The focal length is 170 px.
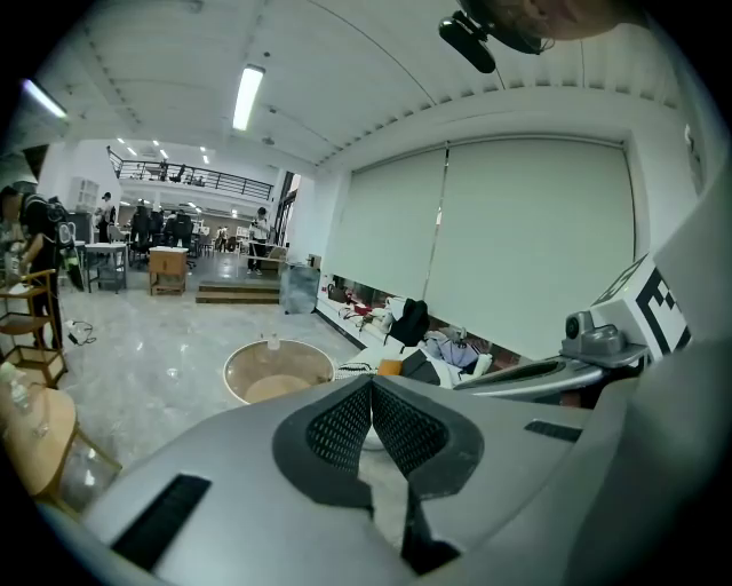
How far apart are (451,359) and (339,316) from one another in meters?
1.502

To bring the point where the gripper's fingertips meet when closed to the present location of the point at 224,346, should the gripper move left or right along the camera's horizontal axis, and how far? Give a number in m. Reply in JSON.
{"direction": "left", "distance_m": 1.441}

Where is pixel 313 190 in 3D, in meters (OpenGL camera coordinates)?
(-1.139, 2.160, -3.269)

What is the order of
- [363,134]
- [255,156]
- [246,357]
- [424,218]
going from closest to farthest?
[246,357] < [424,218] < [363,134] < [255,156]

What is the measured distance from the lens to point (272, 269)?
4.241 m

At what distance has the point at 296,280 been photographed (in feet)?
8.466

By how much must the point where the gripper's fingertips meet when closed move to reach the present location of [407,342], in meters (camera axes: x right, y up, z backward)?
(0.359, -0.411, -1.413)

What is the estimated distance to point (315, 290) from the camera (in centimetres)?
283.7

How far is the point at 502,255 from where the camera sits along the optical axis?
1.185 metres

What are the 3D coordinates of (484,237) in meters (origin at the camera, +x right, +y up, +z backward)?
(1.010, 0.474, -1.292)

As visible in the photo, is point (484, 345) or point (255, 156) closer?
point (484, 345)

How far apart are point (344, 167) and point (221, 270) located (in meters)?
3.386

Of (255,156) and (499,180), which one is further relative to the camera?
(255,156)

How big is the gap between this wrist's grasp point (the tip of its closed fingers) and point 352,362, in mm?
1436

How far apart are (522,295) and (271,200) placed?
6747 mm

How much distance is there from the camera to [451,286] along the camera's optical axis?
152.0cm

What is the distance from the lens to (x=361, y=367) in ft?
4.459

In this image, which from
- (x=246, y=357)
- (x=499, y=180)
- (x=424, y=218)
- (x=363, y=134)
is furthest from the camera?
(x=363, y=134)

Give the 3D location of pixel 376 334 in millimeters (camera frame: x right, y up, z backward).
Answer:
(100, -467, -1849)

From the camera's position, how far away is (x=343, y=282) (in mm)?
2889

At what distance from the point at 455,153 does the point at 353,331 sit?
7.707 ft

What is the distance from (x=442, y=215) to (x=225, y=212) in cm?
631.6

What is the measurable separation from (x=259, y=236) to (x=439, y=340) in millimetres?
3913

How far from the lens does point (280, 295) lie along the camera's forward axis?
2.870 metres

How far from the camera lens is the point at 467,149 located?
132.2cm

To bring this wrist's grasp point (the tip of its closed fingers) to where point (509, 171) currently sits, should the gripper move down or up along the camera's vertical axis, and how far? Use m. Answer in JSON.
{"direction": "up", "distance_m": 1.117}

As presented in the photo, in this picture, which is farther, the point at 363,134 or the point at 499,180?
the point at 363,134
